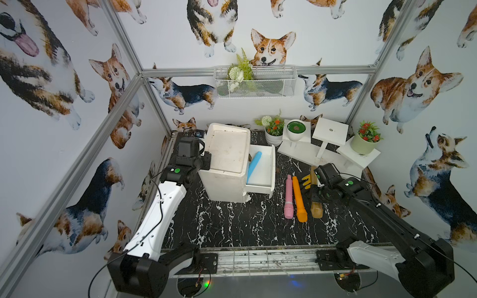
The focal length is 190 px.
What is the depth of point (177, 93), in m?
1.047
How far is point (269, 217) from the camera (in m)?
0.874
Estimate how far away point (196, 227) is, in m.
0.850
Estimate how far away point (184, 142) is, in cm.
55.9
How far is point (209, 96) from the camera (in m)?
1.077
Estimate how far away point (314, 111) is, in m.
1.173
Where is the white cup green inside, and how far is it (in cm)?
(296, 129), 92.5 cm
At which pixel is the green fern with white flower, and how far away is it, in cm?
(236, 75), 83.5 cm
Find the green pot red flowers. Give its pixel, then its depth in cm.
(363, 143), 84.5 cm
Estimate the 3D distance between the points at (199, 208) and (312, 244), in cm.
54.7
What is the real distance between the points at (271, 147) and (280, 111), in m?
0.251
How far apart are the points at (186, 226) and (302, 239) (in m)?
0.525
